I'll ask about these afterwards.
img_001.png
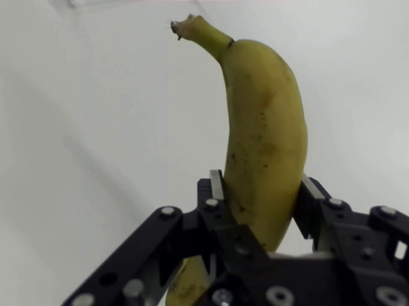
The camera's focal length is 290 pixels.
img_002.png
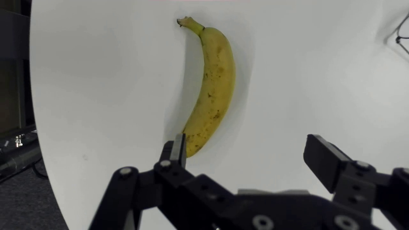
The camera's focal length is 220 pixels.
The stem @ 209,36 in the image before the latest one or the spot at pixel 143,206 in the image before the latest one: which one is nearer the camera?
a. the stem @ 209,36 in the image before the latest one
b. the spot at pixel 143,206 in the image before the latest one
a
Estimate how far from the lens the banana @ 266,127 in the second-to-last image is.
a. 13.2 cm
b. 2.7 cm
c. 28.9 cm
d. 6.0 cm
a
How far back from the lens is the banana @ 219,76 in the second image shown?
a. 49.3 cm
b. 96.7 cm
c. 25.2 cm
c
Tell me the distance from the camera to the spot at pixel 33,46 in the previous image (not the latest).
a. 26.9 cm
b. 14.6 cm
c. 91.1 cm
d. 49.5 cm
a
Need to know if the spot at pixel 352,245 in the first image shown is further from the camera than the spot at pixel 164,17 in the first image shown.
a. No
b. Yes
a
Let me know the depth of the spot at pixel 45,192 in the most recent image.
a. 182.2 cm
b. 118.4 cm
b
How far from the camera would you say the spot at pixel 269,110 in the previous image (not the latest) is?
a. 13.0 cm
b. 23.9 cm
a
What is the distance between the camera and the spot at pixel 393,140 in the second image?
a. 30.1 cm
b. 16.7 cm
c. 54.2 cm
a
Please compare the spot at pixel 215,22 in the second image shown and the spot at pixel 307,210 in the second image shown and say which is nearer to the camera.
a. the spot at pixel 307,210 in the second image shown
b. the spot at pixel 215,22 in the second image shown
a
